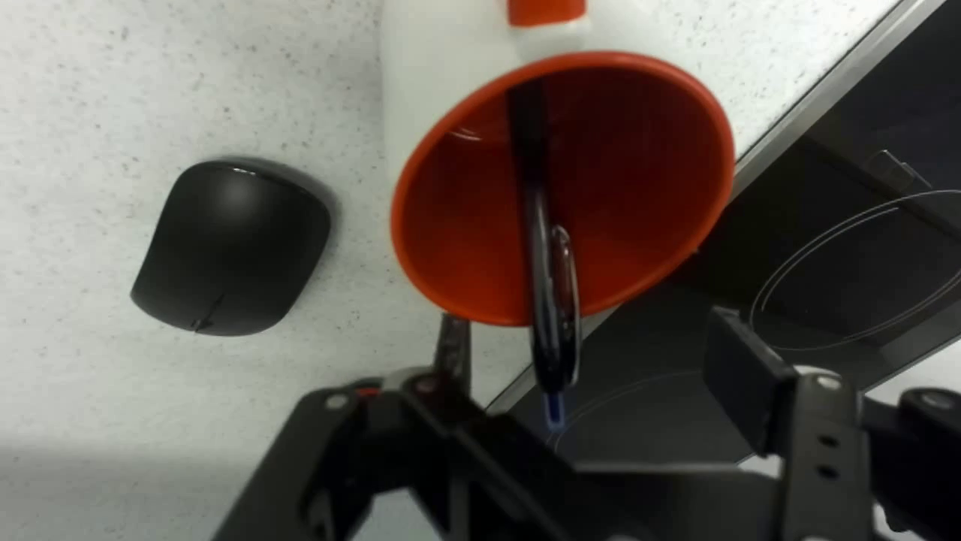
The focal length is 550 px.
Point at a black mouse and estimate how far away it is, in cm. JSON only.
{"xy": [236, 249], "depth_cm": 22.6}
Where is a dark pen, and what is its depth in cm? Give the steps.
Pixel: (543, 241)
Edges: (524, 257), (572, 252)
Size in the image = sqrt((572 - 524)**2 + (257 - 252)**2) = 48 px
Real size ~ 1.4 cm
Distance = focal length * real size / size in the image = 550 * 1.4 / 48 = 16.0 cm
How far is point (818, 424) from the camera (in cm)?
9.8
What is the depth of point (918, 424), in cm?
10.8
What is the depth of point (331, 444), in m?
0.10
